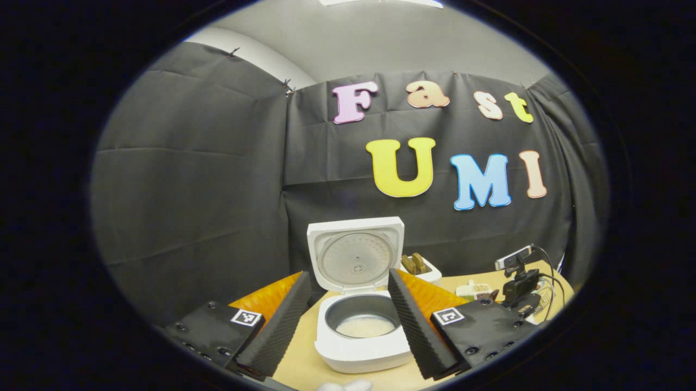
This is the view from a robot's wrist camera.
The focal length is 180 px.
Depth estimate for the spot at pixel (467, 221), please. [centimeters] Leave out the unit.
76.0
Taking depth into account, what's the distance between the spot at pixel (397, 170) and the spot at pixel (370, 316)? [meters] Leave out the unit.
0.761
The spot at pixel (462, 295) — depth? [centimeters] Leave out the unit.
48.0
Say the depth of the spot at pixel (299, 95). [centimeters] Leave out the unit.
106.7
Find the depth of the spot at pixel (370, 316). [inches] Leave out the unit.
17.5
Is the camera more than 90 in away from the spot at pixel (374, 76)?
Nope
